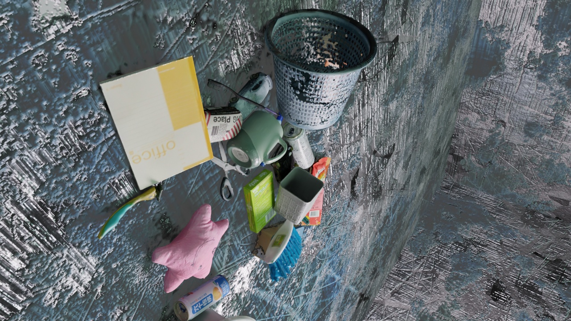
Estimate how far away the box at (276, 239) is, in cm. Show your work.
Edges: (290, 221), (264, 261)
Physical size ≈ 13.8 cm
Apparent size = √((290 - 264)² + (261 - 221)²) = 48 px
Focal length ≈ 410 px
Depth = focal length · physical size / apparent size = 410 · 13.8 / 48 = 117.9 cm
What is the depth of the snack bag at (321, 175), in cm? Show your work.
Edges: (323, 157), (310, 225)
Physical size ≈ 21.4 cm
Apparent size = √((323 - 310)² + (225 - 157)²) = 69 px
Depth = focal length · physical size / apparent size = 410 · 21.4 / 69 = 127.2 cm
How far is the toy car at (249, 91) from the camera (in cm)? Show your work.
Edges: (268, 75), (237, 109)
Physical size ≈ 9.6 cm
Apparent size = √((268 - 237)² + (109 - 75)²) = 46 px
Depth = focal length · physical size / apparent size = 410 · 9.6 / 46 = 85.6 cm
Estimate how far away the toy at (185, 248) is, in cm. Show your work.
Edges: (163, 284), (228, 221)
Physical size ≈ 18.7 cm
Apparent size = √((228 - 163)² + (284 - 221)²) = 91 px
Depth = focal length · physical size / apparent size = 410 · 18.7 / 91 = 84.3 cm
